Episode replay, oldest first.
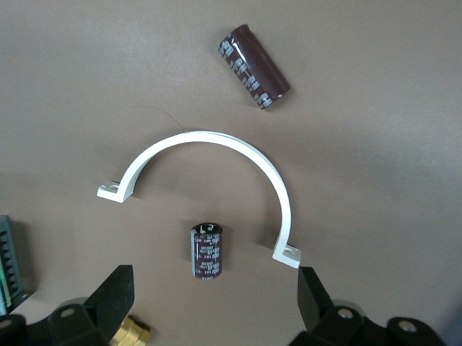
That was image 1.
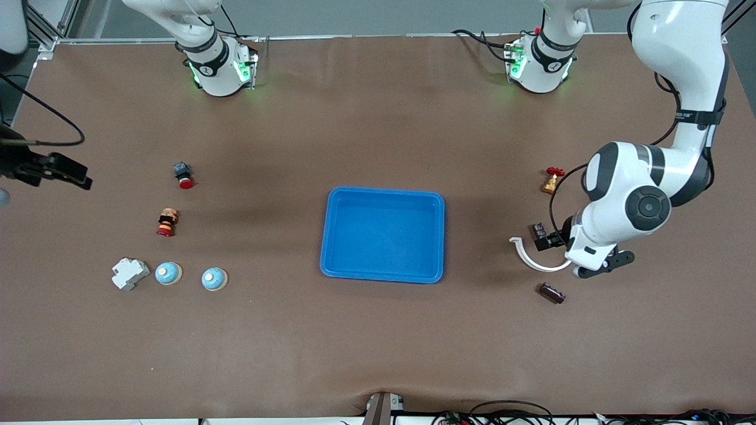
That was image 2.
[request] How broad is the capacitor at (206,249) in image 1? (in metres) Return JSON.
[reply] {"value_m": 0.028}
